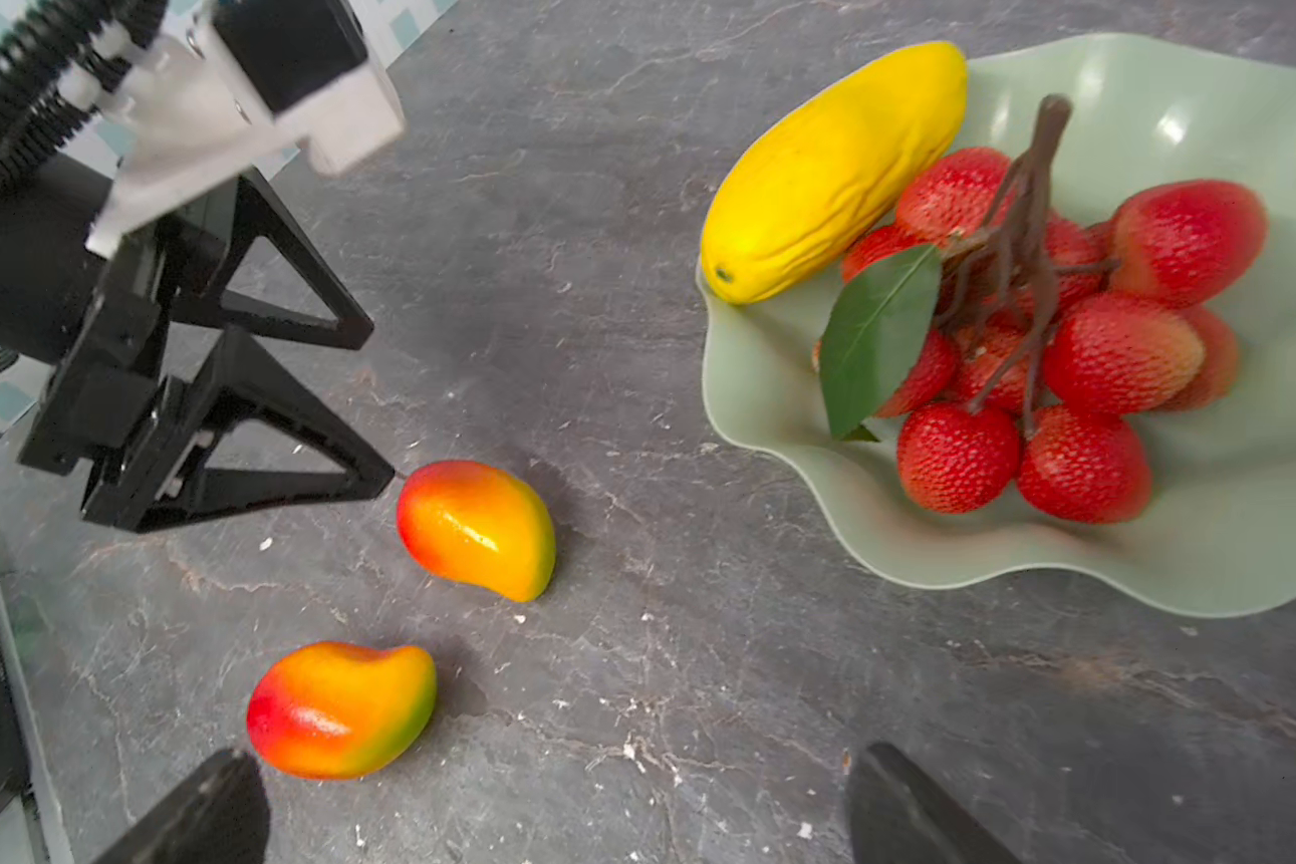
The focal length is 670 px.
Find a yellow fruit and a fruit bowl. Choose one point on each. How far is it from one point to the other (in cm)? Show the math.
Yellow fruit: at (822, 176), depth ≈ 25.2 cm
Fruit bowl: at (1217, 121), depth ≈ 25.0 cm
Gap in the image plane ≈ 14.8 cm
Depth gap = 25.2 - 25.0 = 0.2 cm
Straight-line distance = sqrt(gap in the image plane^2 + depth gap^2) = sqrt(14.8^2 + 0.2^2) = 14.8 cm
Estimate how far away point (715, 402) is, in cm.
26.1
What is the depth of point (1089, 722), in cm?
21.6
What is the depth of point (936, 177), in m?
0.228
